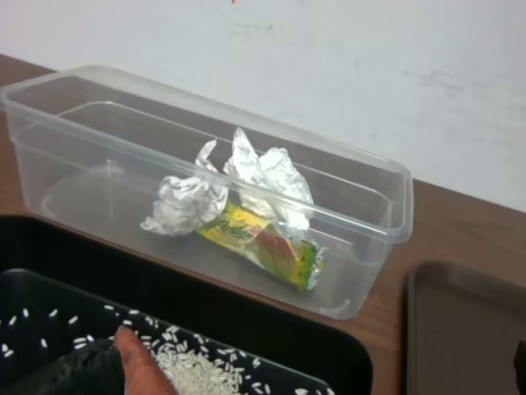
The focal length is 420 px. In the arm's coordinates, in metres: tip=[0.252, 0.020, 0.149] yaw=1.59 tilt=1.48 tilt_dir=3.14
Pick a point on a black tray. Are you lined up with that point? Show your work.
Black tray: pixel (50, 269)
Spot straight below the gripper: below the picture
Offset right in the picture ≈ -0.150 m
Offset up in the picture ≈ 0.164 m
Picture right, in the arm's axes = (cos(yaw), sin(yaw)) = (cos(1.59), sin(1.59)) = (-0.019, 1.000)
Picture up, in the arm's axes = (-sin(yaw), cos(yaw)) = (-1.000, -0.019)
Move = offset right × picture right + offset up × picture up = -0.150 × (-0.019, 1.000) + 0.164 × (-1.000, -0.019) = (-0.161, -0.153) m
Target = tip + move = (0.252, 0.020) + (-0.161, -0.153) = (0.091, -0.133) m
Length of the move = √((-0.161)² + (-0.153)²) = 0.222 m
Lined up (within 0.02 m)? 0.222 ≥ 0.02, so no
